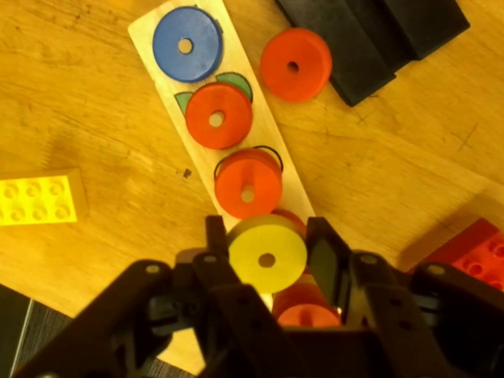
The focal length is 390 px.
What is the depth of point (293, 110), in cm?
22.4
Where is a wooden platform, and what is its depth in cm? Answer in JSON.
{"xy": [175, 86], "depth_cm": 22.1}
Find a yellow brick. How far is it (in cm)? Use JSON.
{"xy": [30, 200], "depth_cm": 24.8}
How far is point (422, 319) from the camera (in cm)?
9.1
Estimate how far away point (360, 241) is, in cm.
24.3
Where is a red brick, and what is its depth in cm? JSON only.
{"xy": [484, 252], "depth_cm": 21.3}
